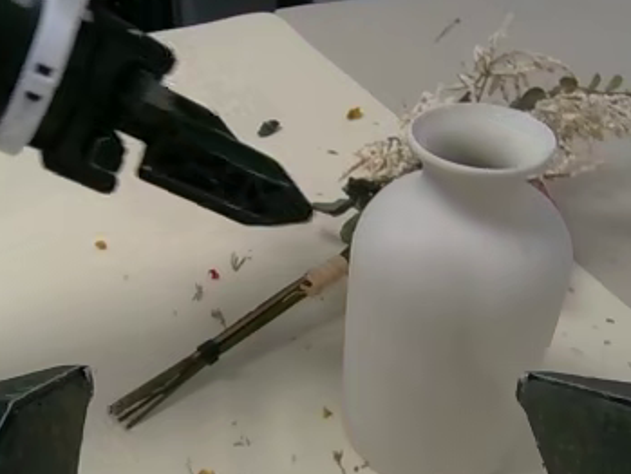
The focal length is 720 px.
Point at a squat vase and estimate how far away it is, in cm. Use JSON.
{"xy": [458, 301], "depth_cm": 22.8}
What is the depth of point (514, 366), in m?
0.246
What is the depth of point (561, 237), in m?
0.237
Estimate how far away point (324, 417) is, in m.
0.320
